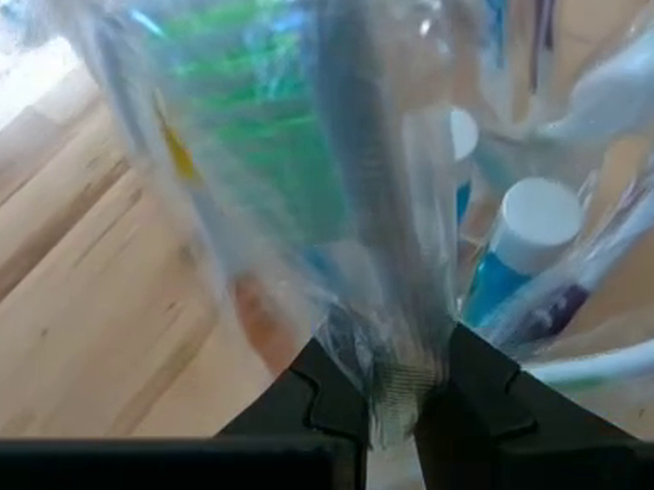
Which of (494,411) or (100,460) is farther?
(494,411)

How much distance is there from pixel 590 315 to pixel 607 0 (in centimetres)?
20.0

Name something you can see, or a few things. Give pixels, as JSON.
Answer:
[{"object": "wrapped green toothbrush", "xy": [244, 92]}]

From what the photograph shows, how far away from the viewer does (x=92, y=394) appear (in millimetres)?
242

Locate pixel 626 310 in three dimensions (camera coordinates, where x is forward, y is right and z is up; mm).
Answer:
(237, 131, -28)

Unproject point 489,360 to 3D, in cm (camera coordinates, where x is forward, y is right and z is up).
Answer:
(7.6, 2.2, -1.6)

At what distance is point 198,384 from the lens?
0.240 m

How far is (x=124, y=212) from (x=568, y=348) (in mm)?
222

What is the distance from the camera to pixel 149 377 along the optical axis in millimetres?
243

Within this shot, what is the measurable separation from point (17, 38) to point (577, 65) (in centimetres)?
34.2

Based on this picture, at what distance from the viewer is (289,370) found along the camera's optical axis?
0.239 feet

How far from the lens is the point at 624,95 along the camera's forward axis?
3.77 inches

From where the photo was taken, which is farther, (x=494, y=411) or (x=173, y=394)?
(x=173, y=394)

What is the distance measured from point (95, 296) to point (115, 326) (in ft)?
0.066

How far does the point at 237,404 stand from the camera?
0.235 m

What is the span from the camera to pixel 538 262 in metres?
0.157

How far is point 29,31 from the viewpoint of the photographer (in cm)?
34.2

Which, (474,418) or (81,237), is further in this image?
(81,237)
